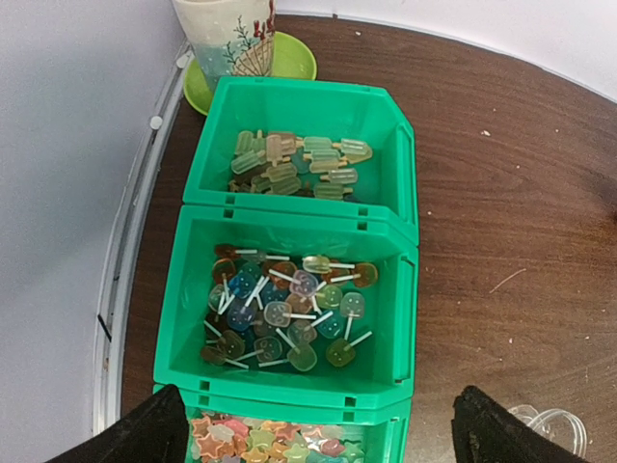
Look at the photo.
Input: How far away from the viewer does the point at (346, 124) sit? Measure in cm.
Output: In this image, the depth of the point at (346, 124) is roughly 28.9cm.
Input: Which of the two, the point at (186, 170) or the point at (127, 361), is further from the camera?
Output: Comparing the point at (186, 170) with the point at (127, 361), the object at greater depth is the point at (186, 170).
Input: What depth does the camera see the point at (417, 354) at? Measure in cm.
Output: From where the picture was taken, the point at (417, 354) is about 26.6cm away.
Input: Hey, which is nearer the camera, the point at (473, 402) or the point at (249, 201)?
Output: Depth-wise, of the point at (473, 402) and the point at (249, 201), the nearer is the point at (473, 402).
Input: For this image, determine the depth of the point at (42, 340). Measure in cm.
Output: The point at (42, 340) has a depth from the camera of 20.6cm.
